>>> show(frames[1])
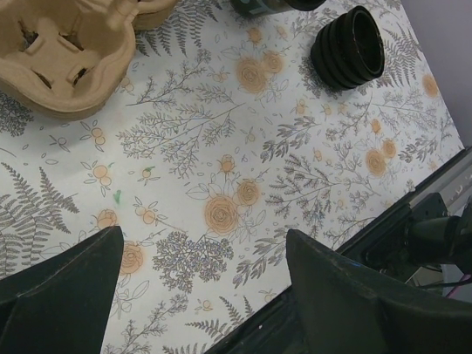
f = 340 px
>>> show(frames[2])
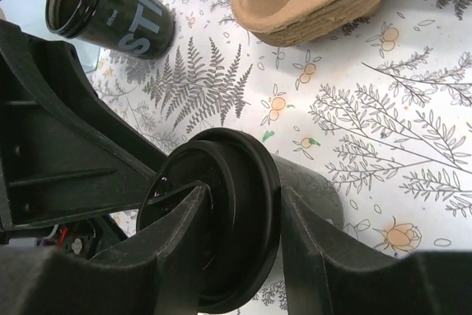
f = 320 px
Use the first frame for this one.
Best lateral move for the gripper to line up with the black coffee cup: right.
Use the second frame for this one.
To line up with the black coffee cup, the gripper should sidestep left.
